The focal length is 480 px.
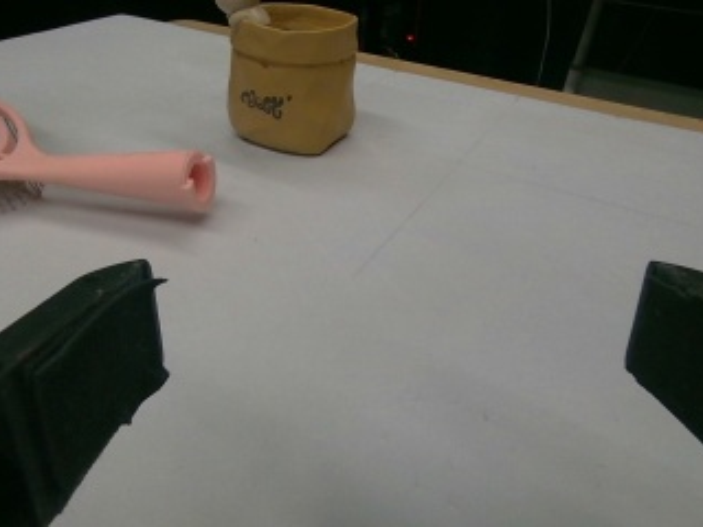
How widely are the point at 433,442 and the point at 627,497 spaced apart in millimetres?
59

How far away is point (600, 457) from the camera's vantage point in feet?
0.499

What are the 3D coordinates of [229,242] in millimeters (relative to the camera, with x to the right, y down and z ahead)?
(-60, -10, 235)

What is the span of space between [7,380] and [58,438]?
0.011 metres

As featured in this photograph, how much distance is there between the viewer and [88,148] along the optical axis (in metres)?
0.311

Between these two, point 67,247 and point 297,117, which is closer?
point 67,247

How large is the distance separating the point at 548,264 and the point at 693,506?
0.372 ft

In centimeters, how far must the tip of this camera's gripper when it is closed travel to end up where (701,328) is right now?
6.0

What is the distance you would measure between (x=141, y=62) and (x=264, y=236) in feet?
1.044

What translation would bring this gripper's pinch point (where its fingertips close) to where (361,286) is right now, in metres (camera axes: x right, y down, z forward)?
(-0.005, 0.004, 0.100)

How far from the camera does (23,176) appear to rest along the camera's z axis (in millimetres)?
239

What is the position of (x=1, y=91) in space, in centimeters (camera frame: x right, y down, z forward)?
(-28.4, -14.0, 38.4)

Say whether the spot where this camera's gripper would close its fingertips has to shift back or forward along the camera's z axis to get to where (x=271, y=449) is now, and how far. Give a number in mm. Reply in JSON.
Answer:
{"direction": "forward", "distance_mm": 39}

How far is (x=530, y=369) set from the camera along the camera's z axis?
179mm

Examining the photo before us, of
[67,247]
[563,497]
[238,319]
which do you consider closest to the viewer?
[563,497]

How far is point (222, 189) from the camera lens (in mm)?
273

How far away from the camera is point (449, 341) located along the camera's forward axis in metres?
0.189

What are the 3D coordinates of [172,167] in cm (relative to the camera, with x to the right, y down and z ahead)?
(-8.5, -4.5, 22.6)

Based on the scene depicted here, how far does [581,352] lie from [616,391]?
0.064 ft

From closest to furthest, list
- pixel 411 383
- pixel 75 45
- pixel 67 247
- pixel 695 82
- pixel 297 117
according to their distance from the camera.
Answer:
pixel 411 383 → pixel 67 247 → pixel 297 117 → pixel 75 45 → pixel 695 82

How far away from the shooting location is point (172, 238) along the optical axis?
23.5 centimetres

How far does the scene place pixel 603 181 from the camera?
0.965ft

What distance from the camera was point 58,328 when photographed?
62 mm

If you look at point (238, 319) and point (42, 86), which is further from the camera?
point (42, 86)

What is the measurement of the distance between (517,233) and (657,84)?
155.4 cm

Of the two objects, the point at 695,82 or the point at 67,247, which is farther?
the point at 695,82

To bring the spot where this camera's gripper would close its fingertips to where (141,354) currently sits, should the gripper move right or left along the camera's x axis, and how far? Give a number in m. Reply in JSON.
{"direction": "left", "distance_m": 0.044}
